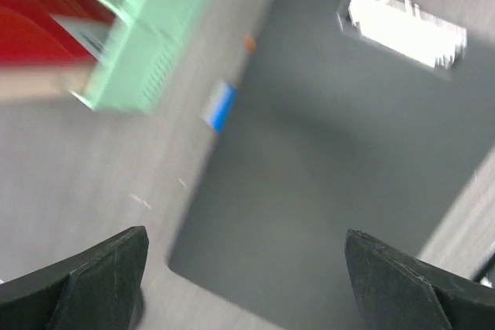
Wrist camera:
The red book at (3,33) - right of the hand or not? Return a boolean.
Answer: false
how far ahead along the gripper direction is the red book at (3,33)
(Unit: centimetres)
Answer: 15.9 centimetres
